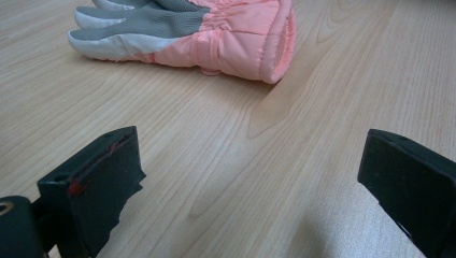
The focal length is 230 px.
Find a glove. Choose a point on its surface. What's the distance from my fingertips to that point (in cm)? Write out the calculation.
Where the fingertips would meet: at (247, 144), depth ≈ 11.4 cm
Glove: at (228, 36), depth ≈ 16.1 cm
Forward = object depth - fingertip depth = 16.1 - 11.4 = 4.7 cm
Right of the fingertips ≈ -0.9 cm
Down from the fingertips ≈ -7.2 cm
Distance = sqrt(forward^2 + right^2 + down^2) = sqrt(4.7^2 + (-0.9)^2 + (-7.2)^2) = 8.6 cm
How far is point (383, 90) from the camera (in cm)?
17.2
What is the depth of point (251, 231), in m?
0.11
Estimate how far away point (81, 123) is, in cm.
16.2
